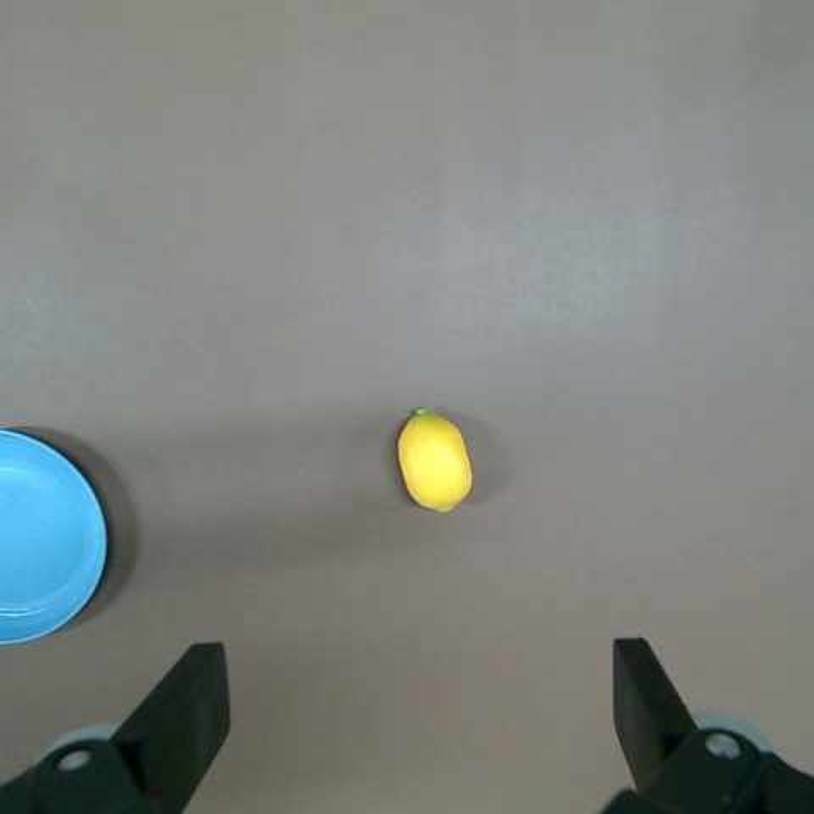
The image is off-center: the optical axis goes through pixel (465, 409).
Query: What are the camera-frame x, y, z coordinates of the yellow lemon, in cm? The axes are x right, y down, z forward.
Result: (-2.7, 3.9, 54.9)
